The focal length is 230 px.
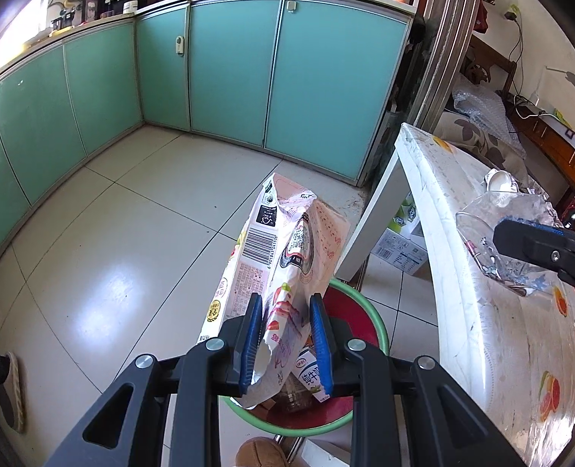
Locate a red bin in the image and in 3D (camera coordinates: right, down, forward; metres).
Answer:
[365, 317], at (0.119, 0.128, 0.326)

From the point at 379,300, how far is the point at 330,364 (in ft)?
2.066

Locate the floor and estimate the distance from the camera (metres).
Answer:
(141, 215), 0.699 metres

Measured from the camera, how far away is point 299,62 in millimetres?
653

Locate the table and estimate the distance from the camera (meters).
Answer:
(460, 276), 0.150 meters

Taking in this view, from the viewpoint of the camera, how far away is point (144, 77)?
87.3 cm

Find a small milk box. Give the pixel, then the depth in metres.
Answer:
(311, 377), 0.355 metres

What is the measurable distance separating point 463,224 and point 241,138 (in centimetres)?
98.7

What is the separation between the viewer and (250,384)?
70 mm

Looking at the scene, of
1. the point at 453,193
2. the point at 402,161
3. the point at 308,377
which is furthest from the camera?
the point at 308,377

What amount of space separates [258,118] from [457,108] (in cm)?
76.7

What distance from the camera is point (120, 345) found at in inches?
16.84

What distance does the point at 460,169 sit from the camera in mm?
266

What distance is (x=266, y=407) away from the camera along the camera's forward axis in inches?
13.36

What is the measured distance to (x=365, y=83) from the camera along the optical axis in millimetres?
624

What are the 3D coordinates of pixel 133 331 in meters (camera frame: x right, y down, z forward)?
(-0.392, 0.244, 0.461)

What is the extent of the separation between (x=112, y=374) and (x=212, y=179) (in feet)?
2.463

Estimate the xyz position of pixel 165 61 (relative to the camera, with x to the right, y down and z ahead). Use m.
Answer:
(-0.578, -0.832, 0.775)

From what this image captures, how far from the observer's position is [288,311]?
100mm

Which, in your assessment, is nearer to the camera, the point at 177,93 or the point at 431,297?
the point at 431,297
